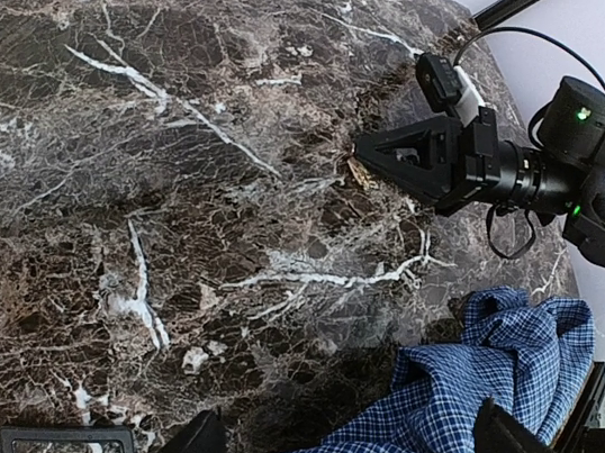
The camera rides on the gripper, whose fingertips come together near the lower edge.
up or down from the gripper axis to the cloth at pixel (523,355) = down
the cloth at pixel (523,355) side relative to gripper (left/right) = right
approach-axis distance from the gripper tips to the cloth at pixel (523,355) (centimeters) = 14.4
